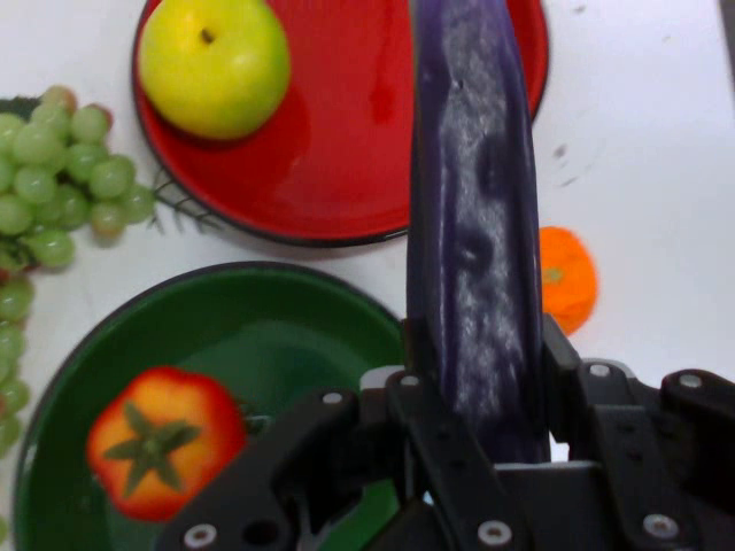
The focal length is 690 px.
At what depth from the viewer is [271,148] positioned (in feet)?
1.343

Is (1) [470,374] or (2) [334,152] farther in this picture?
(2) [334,152]

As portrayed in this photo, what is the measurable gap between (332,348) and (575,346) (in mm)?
132

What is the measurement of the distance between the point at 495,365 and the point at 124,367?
0.247 metres

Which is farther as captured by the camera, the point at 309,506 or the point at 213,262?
the point at 213,262

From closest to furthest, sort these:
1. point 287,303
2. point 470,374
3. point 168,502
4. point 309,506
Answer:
point 309,506, point 470,374, point 168,502, point 287,303

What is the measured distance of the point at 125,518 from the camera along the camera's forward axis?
35.7 cm

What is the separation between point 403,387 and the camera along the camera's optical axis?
0.145 meters

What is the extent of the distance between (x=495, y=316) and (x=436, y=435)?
0.188 feet

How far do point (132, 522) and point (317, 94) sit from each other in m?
0.259

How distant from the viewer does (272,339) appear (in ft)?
1.236

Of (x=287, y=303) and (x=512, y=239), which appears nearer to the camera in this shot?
(x=512, y=239)

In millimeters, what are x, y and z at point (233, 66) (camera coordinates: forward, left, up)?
(363, 70, 109)

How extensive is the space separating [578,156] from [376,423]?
306 millimetres

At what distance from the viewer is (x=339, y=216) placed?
395 mm

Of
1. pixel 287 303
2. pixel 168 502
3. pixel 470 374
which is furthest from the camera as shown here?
pixel 287 303

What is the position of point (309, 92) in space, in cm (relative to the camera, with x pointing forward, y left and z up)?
(42.0, 3.5, 11.0)

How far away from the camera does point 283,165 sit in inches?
15.97

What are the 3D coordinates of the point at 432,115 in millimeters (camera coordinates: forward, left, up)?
(180, -17, 41)

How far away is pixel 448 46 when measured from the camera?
18.1 cm

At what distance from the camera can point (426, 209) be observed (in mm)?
179

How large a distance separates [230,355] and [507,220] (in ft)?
0.778

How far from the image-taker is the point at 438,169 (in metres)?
0.177
